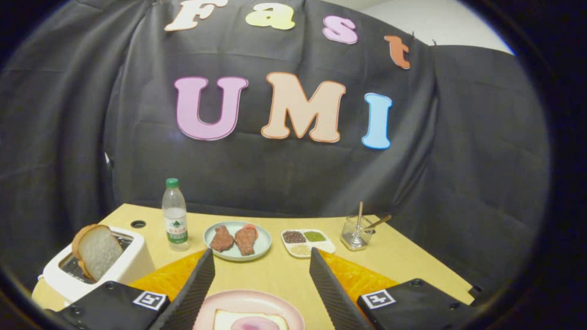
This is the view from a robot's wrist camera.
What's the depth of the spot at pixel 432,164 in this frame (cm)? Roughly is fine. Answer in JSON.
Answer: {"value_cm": 100}
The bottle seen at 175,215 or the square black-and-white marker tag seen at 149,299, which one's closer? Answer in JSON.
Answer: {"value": "square black-and-white marker tag"}
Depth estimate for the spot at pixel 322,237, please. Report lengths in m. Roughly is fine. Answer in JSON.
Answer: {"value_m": 0.62}
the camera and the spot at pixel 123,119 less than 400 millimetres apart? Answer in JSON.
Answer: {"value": false}
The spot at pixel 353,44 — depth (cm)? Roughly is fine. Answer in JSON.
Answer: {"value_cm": 81}
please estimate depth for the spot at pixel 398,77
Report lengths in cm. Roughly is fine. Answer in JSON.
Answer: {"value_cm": 91}
